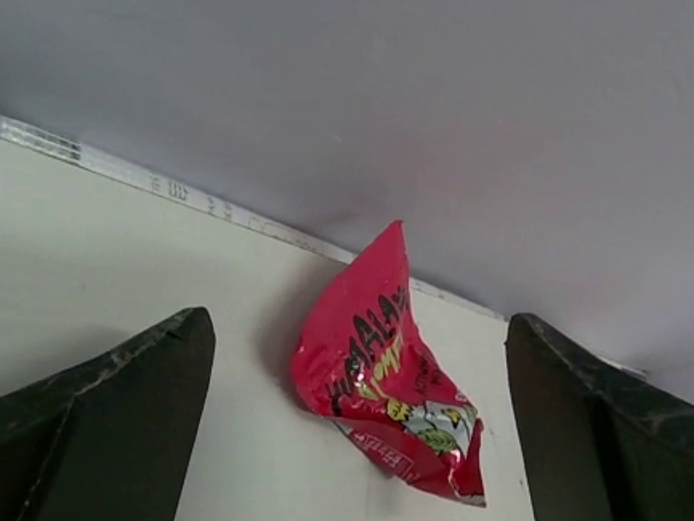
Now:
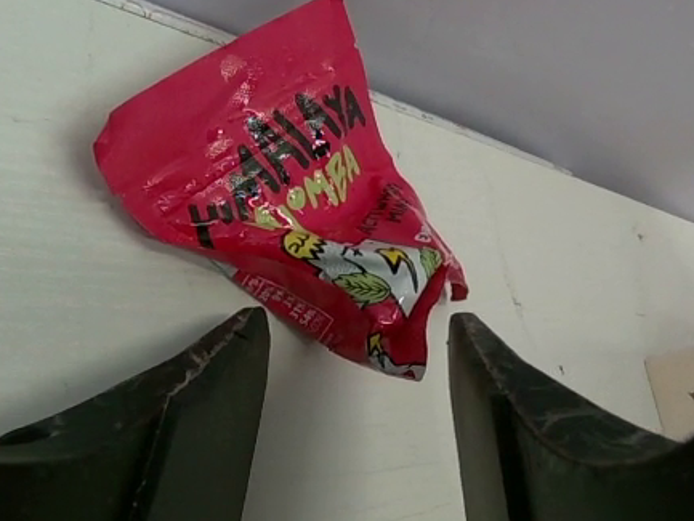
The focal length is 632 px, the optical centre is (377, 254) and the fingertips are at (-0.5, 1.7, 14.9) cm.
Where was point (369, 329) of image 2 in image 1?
[445, 471]
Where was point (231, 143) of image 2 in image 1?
[346, 335]
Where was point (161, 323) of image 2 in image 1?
[311, 473]
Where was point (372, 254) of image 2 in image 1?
[442, 415]
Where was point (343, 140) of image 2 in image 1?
[399, 323]
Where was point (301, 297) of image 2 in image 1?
[392, 446]
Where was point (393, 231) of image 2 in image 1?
[439, 392]
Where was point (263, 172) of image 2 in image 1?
[362, 354]
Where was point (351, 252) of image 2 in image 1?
[430, 415]
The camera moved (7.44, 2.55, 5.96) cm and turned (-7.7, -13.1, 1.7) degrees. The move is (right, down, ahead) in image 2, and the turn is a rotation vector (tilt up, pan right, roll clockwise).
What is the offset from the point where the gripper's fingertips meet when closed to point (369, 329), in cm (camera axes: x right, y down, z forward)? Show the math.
In image 1: (445, 471)
Lens distortion: small
Corrected for the turn = (445, 471) rotated by (7.7, 13.1, -1.7) degrees = (598, 384)
Disparity in x = 598 - 369 = 229 px
Pixels from centre = 598 - 377 = 221 px
Depth = (focal length * move right - pixels from centre * move ahead) / disparity = (632 * 7.44 - 221 * 5.96) / 229 = (4702.08 - 1317.16) / 229 = 3384.92 / 229 = 14.8 cm
Right of the camera = (x - centre x) * depth / focal length = (369 - 377) * 14.8 / 632 = -0.2 cm
Down from the camera = (y - centre y) * depth / focal length = (329 - 254) * 14.8 / 632 = 1.8 cm
From the fingertips = (right, down, depth) - fingertips = (-0.2, 1.8, 14.8) - (-0.5, 1.7, 14.9) = (0.3, 0.1, -0.1) cm
Between the fingers? yes
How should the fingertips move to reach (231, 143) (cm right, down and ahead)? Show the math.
In image 1: (346, 335)
Lens distortion: small
Corrected for the turn = (346, 335) rotated by (7.7, 13.1, -1.7) degrees = (493, 249)
Disparity in x = 493 - 231 = 262 px
Pixels from centre = 493 - 377 = 116 px
Depth = (focal length * move right - pixels from centre * move ahead) / disparity = (632 * 7.44 - 116 * 5.96) / 262 = (4702.08 - 691.36) / 262 = 4010.72 / 262 = 15.3 cm
Right of the camera = (x - centre x) * depth / focal length = (231 - 377) * 15.3 / 632 = -3.5 cm
Down from the camera = (y - centre y) * depth / focal length = (143 - 254) * 15.3 / 632 = -2.7 cm
From the fingertips = (right, down, depth) - fingertips = (-3.5, -2.7, 15.3) - (-0.5, 1.7, 14.9) = (-3.0, -4.4, 0.4) cm
Between the fingers? no
